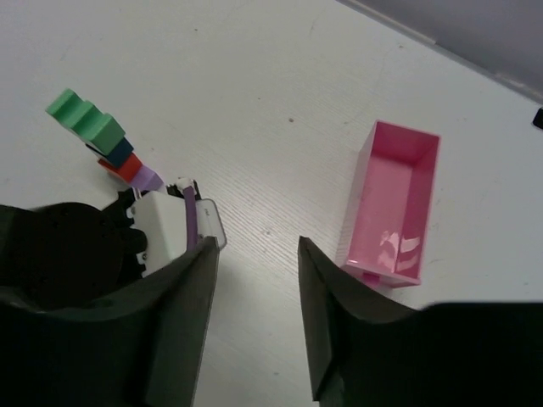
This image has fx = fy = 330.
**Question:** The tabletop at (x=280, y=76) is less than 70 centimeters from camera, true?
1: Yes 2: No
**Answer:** 1

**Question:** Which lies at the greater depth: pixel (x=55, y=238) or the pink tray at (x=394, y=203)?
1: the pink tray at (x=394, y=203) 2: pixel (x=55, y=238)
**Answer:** 1

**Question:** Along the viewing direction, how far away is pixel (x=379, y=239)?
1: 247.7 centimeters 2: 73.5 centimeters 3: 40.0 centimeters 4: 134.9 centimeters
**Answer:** 3

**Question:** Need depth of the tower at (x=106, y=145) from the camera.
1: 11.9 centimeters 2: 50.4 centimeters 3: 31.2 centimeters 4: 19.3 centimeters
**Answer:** 3

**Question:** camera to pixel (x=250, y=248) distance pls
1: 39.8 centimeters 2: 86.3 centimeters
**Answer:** 1

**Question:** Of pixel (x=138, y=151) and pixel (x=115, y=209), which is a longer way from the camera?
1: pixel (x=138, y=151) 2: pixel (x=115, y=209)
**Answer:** 1

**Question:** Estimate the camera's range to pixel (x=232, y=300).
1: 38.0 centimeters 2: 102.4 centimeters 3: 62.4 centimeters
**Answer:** 1

